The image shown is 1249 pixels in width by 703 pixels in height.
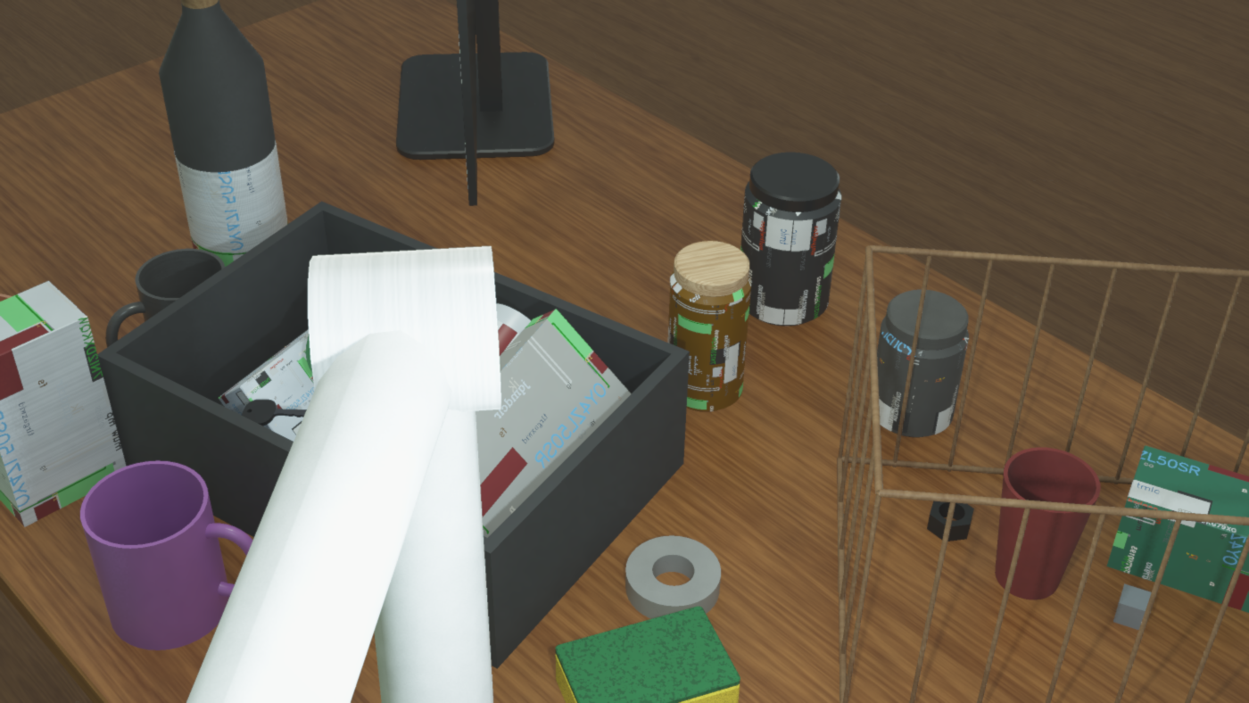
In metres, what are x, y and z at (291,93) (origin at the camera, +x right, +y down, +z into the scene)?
(-0.378, -0.293, 1.756)

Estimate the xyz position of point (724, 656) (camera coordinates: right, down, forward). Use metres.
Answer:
(0.070, 0.213, 1.082)

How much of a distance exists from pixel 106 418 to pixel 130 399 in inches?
1.40

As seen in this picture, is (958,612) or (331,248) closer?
(958,612)

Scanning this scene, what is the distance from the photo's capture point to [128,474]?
3.686ft

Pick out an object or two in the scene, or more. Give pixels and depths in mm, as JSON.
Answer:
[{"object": "nut", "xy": [957, 525], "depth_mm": 1212}]

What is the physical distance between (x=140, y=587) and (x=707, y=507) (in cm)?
43.9

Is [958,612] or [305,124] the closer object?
[958,612]

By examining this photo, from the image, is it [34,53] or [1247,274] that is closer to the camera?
[1247,274]

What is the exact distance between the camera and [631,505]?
122.3 cm

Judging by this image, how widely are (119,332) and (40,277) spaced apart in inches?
4.99

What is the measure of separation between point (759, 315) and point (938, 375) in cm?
21.5

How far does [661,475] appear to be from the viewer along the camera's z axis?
4.116 ft

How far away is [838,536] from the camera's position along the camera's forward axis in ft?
3.998

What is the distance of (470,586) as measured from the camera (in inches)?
29.16

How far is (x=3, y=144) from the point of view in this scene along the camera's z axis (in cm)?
166.3

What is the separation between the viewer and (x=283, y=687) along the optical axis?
0.552m

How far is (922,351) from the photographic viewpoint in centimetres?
125.6
